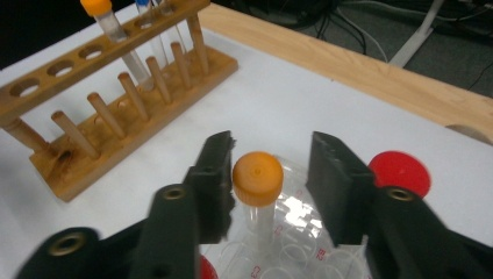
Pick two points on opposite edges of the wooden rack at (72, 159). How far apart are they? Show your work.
Physical size: about 21.4 cm
Edge pixels: (31, 148), (197, 17)
Apparent size = sqrt((197 - 31)^2 + (148 - 17)^2) = 211 px
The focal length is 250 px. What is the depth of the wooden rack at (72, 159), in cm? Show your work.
Depth = focal length * physical size / apparent size = 250 * 21.4 / 211 = 25.4 cm
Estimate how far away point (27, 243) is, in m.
0.21
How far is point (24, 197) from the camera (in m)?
0.24
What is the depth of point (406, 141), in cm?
24.8
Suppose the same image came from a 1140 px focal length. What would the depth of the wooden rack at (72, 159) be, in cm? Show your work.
Depth = focal length * physical size / apparent size = 1140 * 21.4 / 211 = 115.6 cm
